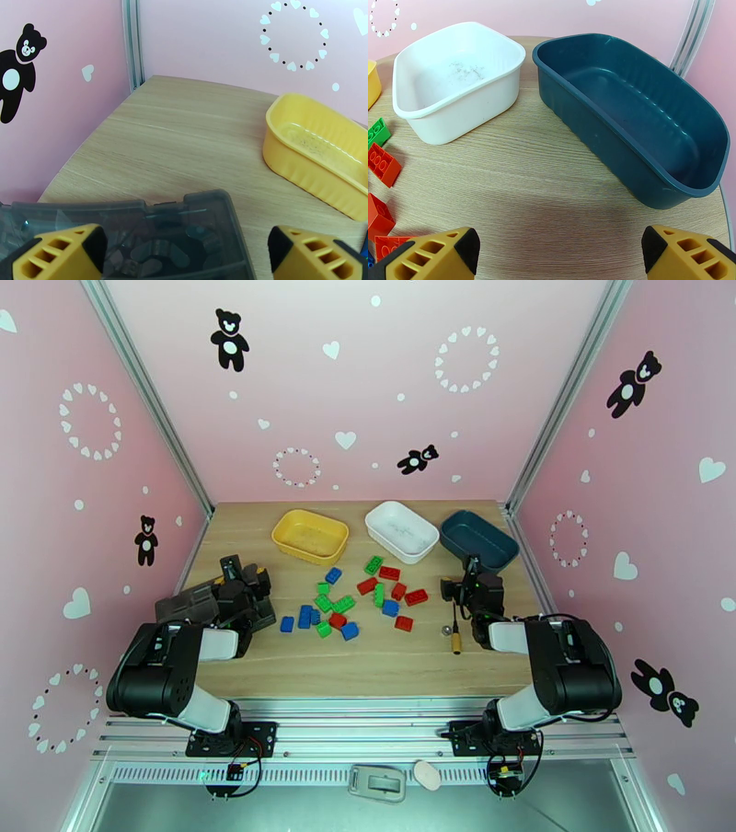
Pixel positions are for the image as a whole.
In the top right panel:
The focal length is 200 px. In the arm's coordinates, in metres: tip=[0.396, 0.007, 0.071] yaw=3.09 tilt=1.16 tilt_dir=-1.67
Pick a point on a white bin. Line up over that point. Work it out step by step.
White bin: at (460, 111)
Spot straight below the gripper: (552, 255)
Offset right in the picture: about -0.093 m
Offset up in the picture: about 0.109 m
Picture right, in the arm's axes = (cos(yaw), sin(yaw)) = (cos(3.09), sin(3.09)) = (-0.999, 0.052)
Picture up, in the arm's axes = (-sin(yaw), cos(yaw)) = (-0.052, -0.999)
Move = offset right * picture right + offset up * picture up = -0.093 * (-0.999, 0.052) + 0.109 * (-0.052, -0.999) = (0.087, -0.114) m
Goal = tip + move = (0.396, 0.007) + (0.087, -0.114) = (0.483, -0.107) m
Length of the move = sqrt(0.087^2 + (-0.114)^2) = 0.143 m
Lined up to begin with (within 0.02 m)? 0.143 >= 0.02, so no
